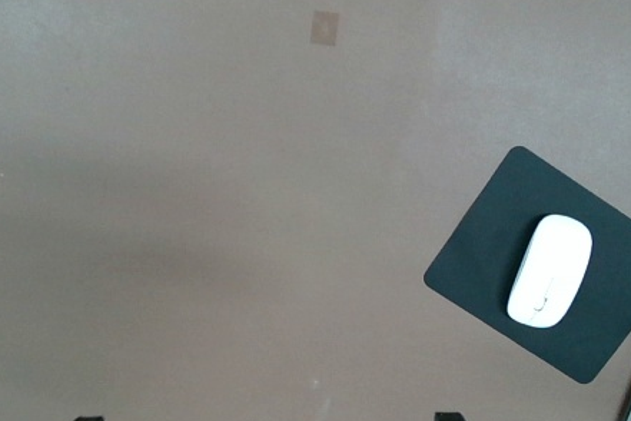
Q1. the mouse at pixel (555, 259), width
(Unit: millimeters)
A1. approx. 59 mm

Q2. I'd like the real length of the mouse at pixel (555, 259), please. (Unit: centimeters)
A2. approx. 11.0 cm

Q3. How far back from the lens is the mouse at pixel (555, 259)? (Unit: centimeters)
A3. approx. 52.2 cm

